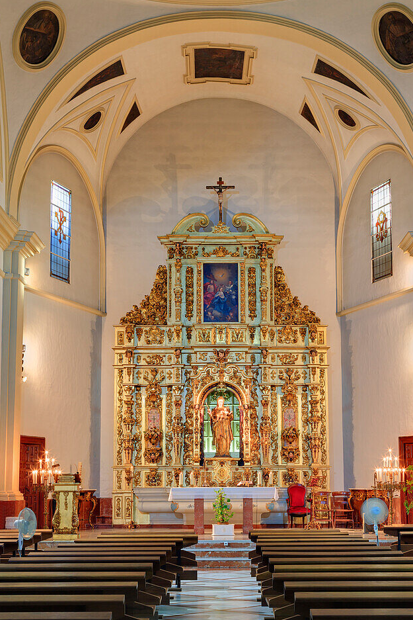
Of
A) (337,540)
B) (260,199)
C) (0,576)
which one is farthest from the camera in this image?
(260,199)

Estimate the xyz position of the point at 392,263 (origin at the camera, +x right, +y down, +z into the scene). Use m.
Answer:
(4.51, -1.12, 19.87)

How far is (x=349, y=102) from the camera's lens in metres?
19.3

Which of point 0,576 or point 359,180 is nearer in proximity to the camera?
point 0,576

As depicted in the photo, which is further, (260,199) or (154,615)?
(260,199)

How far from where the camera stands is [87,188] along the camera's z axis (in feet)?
71.7

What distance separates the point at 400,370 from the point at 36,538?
11.3 m

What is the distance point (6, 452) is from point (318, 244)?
10371 millimetres

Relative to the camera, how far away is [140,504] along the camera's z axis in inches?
793

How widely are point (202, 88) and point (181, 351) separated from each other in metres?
7.18

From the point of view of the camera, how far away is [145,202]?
22628mm

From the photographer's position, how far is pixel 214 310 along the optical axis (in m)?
21.4

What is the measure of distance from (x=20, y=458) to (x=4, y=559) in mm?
6750

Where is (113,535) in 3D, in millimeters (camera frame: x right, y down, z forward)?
(-1338, 3238, 11849)

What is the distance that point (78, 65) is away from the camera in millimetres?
16889

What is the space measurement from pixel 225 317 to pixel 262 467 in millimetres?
3957

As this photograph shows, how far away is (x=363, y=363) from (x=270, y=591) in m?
13.8

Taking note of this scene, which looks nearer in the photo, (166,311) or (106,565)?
(106,565)

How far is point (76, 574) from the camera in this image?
18.8 feet

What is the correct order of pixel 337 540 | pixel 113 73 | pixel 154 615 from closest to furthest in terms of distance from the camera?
pixel 154 615
pixel 337 540
pixel 113 73

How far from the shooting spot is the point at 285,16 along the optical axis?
55.5 ft

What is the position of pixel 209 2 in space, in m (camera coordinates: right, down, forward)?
(0.07, -6.30, 16.80)

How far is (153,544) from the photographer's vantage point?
9.08m
